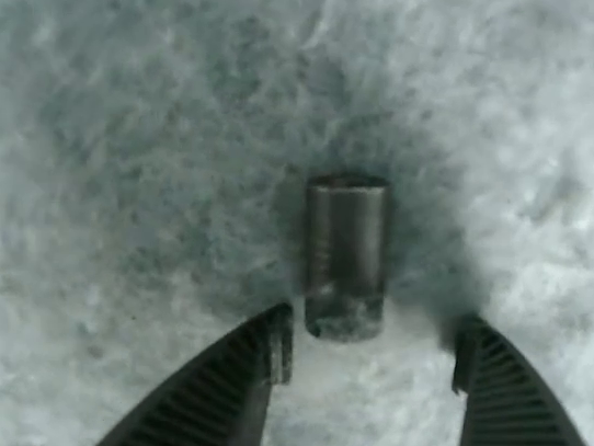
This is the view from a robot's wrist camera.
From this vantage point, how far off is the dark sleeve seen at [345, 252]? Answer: 4.1 in
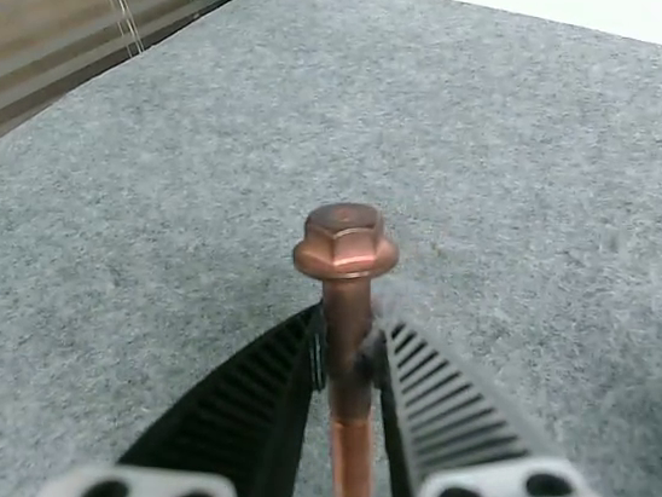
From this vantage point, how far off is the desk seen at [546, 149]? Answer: 13.4 in
